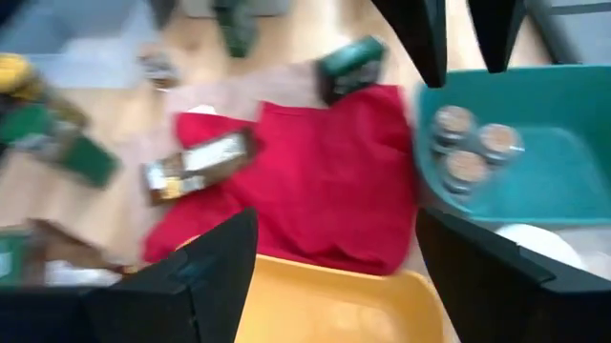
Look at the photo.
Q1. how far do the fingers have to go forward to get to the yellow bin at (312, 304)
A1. 13.0 cm

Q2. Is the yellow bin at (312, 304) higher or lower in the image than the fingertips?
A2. Lower

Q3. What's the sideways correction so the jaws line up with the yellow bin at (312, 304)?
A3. Left by 0.4 cm

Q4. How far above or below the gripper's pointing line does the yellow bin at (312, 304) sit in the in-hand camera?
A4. Down by 16.0 cm

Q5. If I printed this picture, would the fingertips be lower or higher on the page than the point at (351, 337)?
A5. Higher

